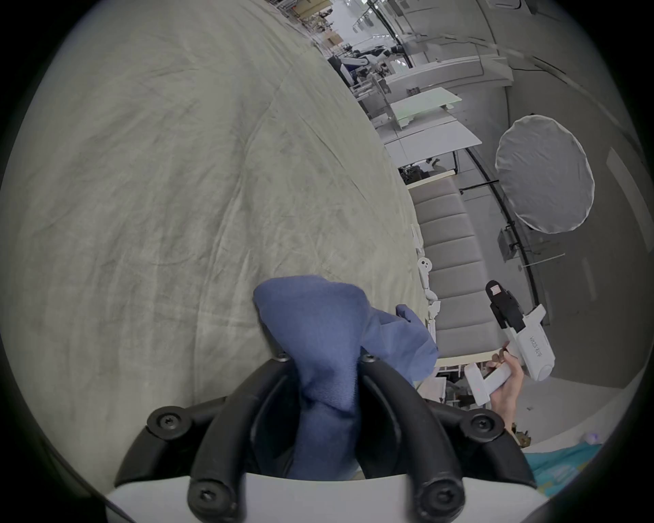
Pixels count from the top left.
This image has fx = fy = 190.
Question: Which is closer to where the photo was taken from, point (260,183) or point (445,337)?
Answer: point (260,183)

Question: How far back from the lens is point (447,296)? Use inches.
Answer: 34.9

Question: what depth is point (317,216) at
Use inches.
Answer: 6.7

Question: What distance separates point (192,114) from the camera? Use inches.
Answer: 2.8

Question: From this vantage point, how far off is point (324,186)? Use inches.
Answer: 7.6

